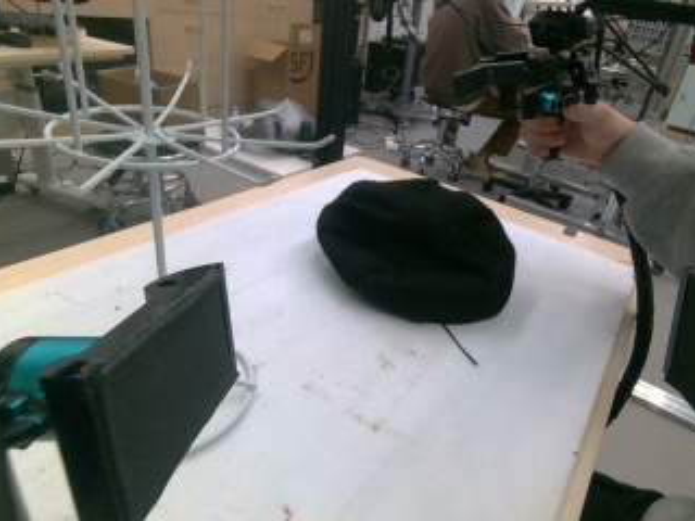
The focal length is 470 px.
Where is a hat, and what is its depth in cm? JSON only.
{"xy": [415, 250], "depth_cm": 51.8}
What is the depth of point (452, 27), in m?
2.272
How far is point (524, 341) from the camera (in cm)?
49.2
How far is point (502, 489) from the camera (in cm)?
33.7
